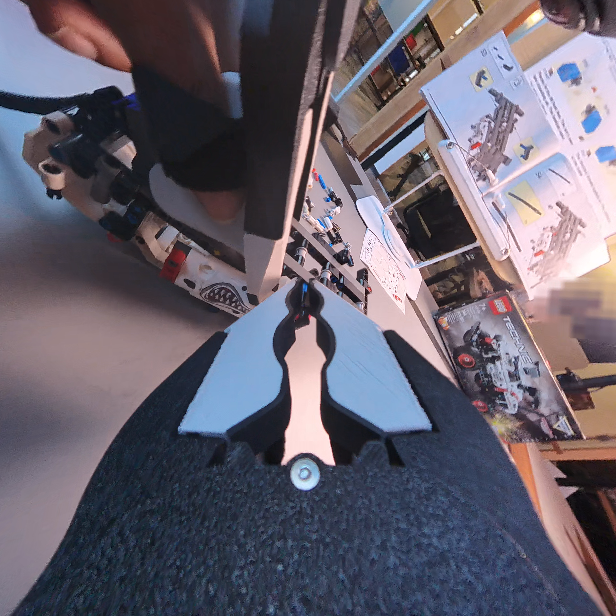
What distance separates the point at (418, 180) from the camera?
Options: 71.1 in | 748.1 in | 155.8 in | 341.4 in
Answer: 155.8 in
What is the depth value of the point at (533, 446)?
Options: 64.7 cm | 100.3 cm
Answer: 64.7 cm
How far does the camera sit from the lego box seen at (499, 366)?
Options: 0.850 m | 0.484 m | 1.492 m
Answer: 0.484 m
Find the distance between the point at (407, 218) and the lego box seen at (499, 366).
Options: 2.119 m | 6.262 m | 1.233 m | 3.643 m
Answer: 2.119 m
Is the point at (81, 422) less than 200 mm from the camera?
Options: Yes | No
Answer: Yes
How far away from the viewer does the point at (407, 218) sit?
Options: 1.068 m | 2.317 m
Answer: 2.317 m
